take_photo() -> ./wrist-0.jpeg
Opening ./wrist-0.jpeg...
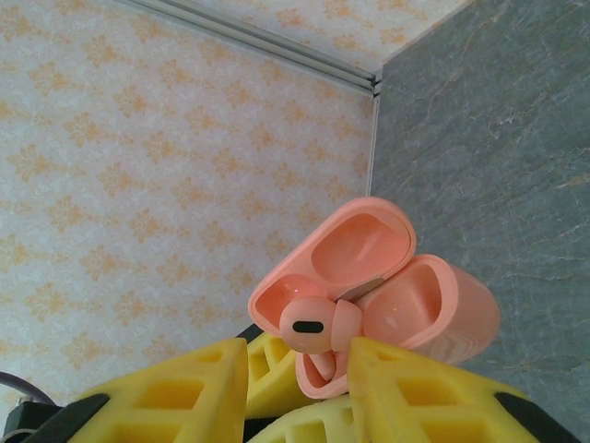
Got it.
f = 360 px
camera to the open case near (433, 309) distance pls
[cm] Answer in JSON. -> {"result_cm": 9.0}
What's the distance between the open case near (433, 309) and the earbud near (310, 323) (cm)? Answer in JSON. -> {"result_cm": 3.3}
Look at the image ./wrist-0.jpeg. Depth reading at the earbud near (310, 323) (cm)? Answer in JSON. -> {"result_cm": 9.9}
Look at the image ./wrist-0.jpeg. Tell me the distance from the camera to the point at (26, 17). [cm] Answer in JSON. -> {"result_cm": 57.8}
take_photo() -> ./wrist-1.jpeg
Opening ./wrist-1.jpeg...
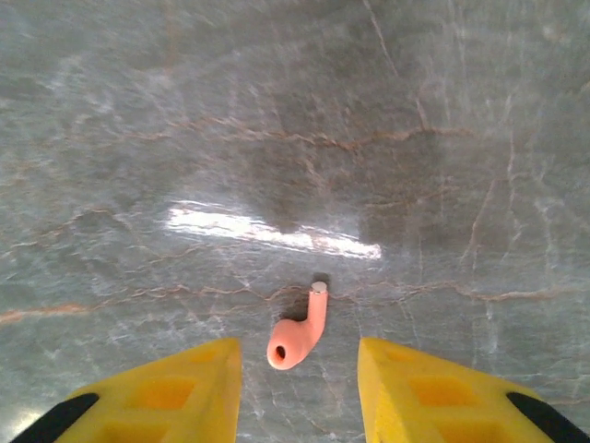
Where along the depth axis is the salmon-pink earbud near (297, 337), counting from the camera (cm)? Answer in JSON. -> {"result_cm": 12.0}
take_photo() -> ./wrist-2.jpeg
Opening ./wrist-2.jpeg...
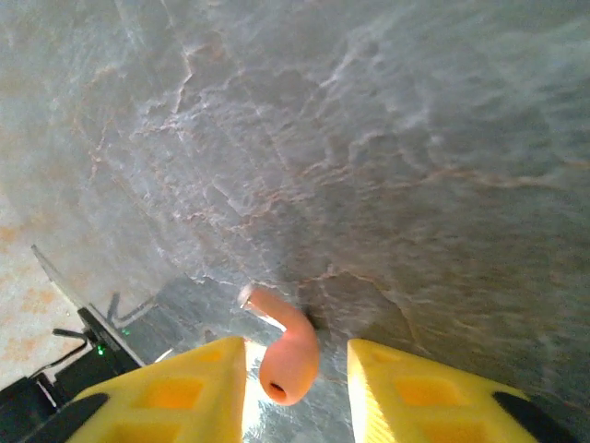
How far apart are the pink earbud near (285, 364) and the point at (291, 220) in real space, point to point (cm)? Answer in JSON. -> {"result_cm": 4.0}
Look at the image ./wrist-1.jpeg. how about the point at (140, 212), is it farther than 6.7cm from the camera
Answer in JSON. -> {"result": true}
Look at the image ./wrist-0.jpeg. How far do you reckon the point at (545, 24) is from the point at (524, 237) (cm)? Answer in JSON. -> {"result_cm": 26.5}
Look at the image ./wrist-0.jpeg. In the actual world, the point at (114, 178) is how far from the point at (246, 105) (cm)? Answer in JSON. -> {"result_cm": 28.5}
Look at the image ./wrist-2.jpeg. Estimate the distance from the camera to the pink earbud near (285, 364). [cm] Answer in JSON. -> {"result_cm": 9.6}
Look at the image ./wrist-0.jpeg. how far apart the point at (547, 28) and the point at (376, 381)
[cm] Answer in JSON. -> {"result_cm": 54.1}
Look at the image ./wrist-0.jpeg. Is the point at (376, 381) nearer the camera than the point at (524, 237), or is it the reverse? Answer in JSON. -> {"result": "point at (376, 381)"}
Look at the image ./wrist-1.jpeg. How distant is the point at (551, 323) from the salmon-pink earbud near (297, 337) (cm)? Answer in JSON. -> {"result_cm": 8.4}
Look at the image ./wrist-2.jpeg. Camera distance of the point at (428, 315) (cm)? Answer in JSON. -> {"result_cm": 7.0}
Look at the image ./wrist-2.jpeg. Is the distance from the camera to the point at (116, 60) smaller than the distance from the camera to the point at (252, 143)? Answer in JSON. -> {"result": false}
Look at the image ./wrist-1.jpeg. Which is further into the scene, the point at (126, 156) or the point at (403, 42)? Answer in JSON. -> {"result": "point at (126, 156)"}
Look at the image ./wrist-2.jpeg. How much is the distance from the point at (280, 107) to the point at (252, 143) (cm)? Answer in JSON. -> {"result_cm": 1.4}
